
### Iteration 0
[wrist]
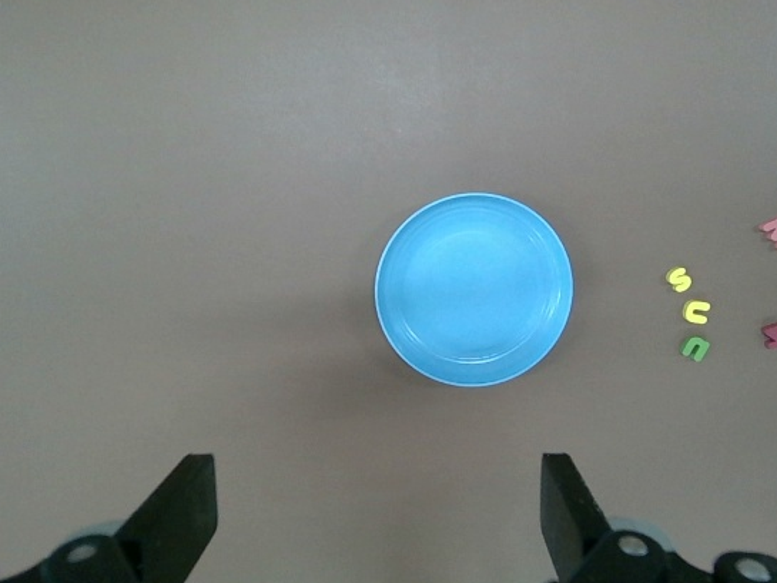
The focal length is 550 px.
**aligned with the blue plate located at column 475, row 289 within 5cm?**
no

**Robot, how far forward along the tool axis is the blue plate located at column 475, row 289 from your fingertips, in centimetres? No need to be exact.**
About 41cm.


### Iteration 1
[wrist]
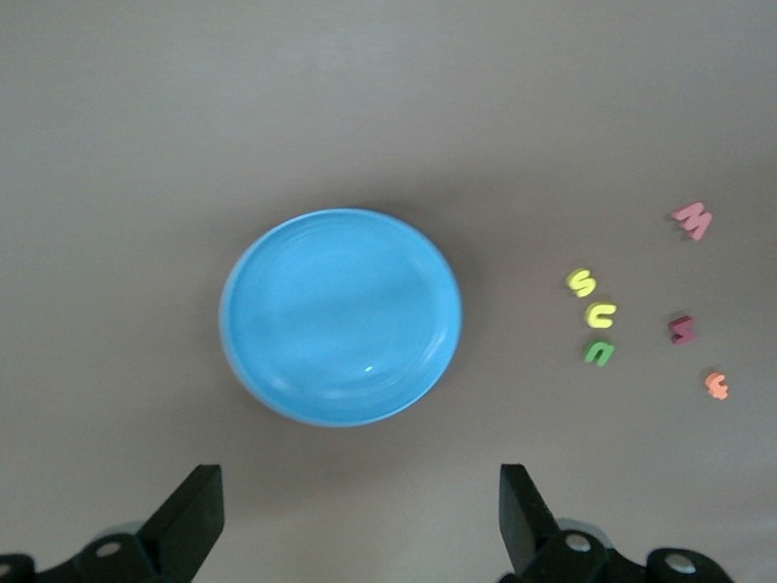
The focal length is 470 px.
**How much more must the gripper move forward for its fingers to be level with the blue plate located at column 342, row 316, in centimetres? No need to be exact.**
Around 25cm forward.

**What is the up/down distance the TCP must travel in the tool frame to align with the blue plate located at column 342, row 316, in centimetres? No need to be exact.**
Approximately 2cm up.

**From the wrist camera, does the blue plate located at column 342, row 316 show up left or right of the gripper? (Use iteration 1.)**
Should be left.

